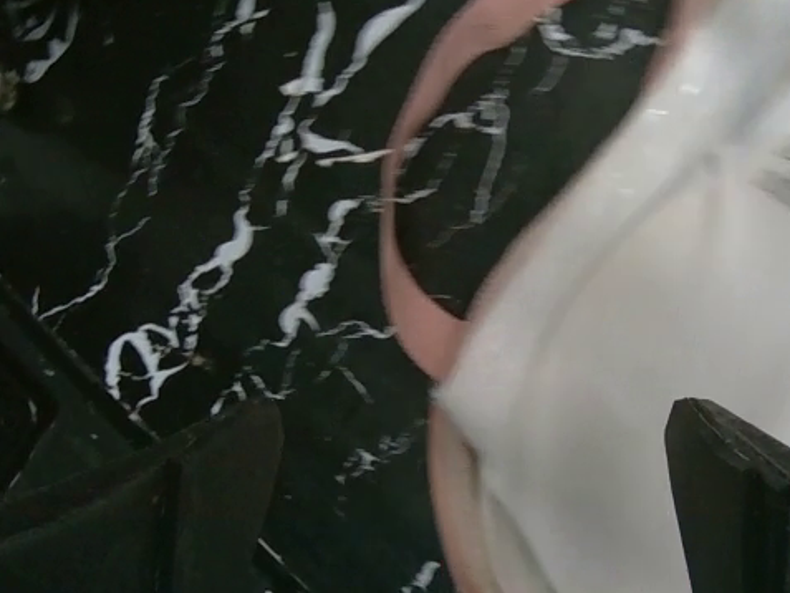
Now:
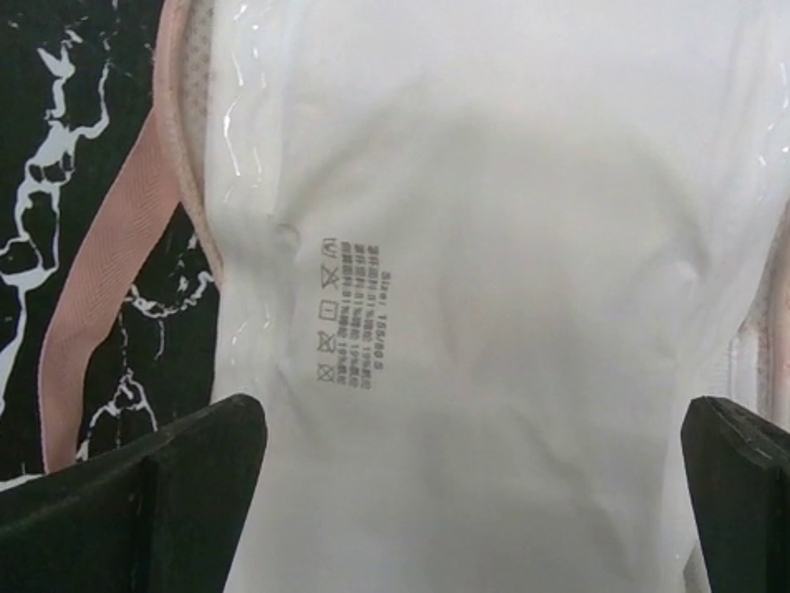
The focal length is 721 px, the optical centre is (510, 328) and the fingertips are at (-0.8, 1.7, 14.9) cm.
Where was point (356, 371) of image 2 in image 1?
out of view
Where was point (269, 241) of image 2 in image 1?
[782, 16]
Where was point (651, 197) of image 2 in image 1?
out of view
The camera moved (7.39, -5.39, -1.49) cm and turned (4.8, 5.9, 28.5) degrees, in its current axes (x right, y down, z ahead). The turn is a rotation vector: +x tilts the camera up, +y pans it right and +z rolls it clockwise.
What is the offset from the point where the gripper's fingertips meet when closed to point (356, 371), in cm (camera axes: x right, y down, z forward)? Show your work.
In image 1: out of view, so can't triangulate
Depth ≈ 19.1 cm
Right of the camera = (x - centre x) · depth / focal length = (356 - 510) · 19.1 / 721 = -4.1 cm
Down from the camera = (y - centre y) · depth / focal length = (371 - 328) · 19.1 / 721 = 1.1 cm
Offset = (right, down, depth) - fingertips = (-4.1, 1.1, 19.1) - (-0.8, 1.7, 14.9) = (-3.3, -0.6, 4.2) cm
If I closed now, would that point be between the fingertips? no
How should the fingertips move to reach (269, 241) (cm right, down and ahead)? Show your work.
In image 1: (782, 16)
Lens distortion: small
Corrected for the turn = (782, 16) rotated by (-4.8, -5.9, -28.5) degrees = (540, 21)
Shift in x = 540 - 269 = 271 px
Pixels from centre = 540 - 510 = 30 px
Depth = (focal length · move right - pixels from centre · move ahead) / shift = (721 · 7.39 - 30 · (-1.49)) / 271 = (5328.19 - (-44.7)) / 271 = 5372.89 / 271 = 19.8 cm
Right of the camera = (x - centre x) · depth / focal length = (269 - 510) · 19.8 / 721 = -6.6 cm
Down from the camera = (y - centre y) · depth / focal length = (241 - 328) · 19.8 / 721 = -2.4 cm
Offset = (right, down, depth) - fingertips = (-6.6, -2.4, 19.8) - (-0.8, 1.7, 14.9) = (-5.8, -4.1, 4.9) cm
If I closed now, would that point be between the fingertips? no
